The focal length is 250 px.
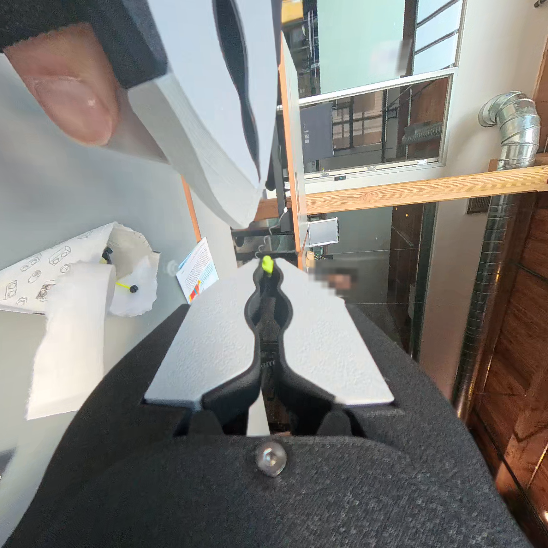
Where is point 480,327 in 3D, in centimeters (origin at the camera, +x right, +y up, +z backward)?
(246.7, -64.4, -306.2)

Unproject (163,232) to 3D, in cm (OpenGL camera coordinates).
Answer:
(-16.5, 6.1, -38.2)

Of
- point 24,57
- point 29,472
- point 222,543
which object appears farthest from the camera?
point 29,472

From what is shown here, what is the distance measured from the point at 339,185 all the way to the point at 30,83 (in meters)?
3.880

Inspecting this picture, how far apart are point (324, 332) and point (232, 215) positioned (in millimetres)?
51

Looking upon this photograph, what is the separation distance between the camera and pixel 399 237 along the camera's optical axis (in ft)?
12.523

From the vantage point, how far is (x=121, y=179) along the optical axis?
0.308 meters

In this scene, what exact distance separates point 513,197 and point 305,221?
2095mm

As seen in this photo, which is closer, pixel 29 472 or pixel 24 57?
pixel 24 57

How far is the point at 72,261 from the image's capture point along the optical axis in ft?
0.608

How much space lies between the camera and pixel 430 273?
3907 millimetres

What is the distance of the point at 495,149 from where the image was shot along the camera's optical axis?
316.4cm

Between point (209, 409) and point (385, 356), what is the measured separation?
0.052 meters

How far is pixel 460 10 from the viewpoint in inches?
110.59

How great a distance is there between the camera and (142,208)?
0.339 meters

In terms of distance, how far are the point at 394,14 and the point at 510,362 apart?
470.4cm

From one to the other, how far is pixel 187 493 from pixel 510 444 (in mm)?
4972

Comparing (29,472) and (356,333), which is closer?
(356,333)

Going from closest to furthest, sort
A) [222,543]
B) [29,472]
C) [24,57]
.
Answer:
[222,543]
[24,57]
[29,472]

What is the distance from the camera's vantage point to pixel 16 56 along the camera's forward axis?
0.061 m

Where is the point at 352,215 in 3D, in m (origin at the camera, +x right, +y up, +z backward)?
(1.156, 0.854, -3.810)

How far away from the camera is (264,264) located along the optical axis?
120 mm

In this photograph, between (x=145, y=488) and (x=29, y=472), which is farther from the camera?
(x=29, y=472)
